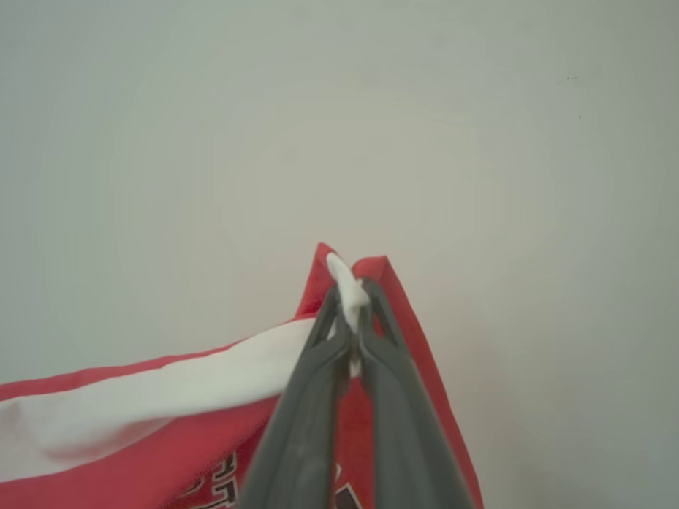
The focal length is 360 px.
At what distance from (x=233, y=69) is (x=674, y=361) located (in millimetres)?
510

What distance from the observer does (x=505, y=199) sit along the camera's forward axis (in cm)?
35.8

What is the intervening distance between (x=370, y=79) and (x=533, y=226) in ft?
0.735

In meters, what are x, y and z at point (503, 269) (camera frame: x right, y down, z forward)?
(0.167, 0.014, 0.351)

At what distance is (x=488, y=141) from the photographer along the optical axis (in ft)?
1.175

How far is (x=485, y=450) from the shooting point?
1.095 feet

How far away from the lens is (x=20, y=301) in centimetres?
45.9

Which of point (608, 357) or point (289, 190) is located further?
point (289, 190)

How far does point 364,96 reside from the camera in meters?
0.383

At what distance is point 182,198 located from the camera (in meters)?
0.438

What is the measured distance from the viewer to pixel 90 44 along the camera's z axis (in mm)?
441

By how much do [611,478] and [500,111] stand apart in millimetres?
369

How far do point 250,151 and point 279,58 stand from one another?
101 mm

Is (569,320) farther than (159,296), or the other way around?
(159,296)

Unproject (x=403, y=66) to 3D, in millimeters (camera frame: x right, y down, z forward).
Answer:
(66, -191, 373)

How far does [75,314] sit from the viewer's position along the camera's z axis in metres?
0.453

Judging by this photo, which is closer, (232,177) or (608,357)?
(608,357)

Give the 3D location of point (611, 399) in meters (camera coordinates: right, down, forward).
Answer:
(0.239, 0.126, 0.283)

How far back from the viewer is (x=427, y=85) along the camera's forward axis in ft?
1.203

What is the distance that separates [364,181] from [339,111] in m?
0.077

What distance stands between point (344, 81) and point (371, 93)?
0.104 ft
